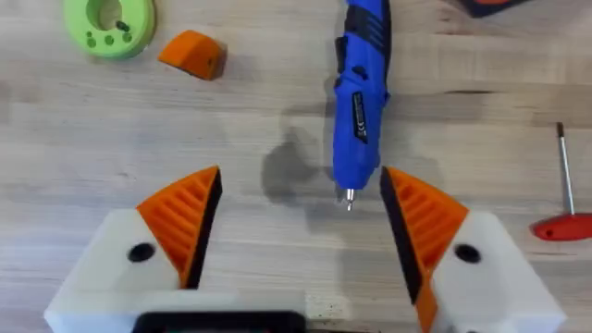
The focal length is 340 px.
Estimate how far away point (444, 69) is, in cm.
35.9
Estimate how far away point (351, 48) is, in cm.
32.6
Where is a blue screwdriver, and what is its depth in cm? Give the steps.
Position in the image: (363, 45)
Edges: (336, 104), (384, 105)
Size in pixels = √((384 − 336)² + (105 − 104)²) = 48 px
Physical size ≈ 4.6 cm
Depth = focal length × physical size / size in pixels = 340 × 4.6 / 48 = 32.6 cm
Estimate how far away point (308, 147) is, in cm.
37.2
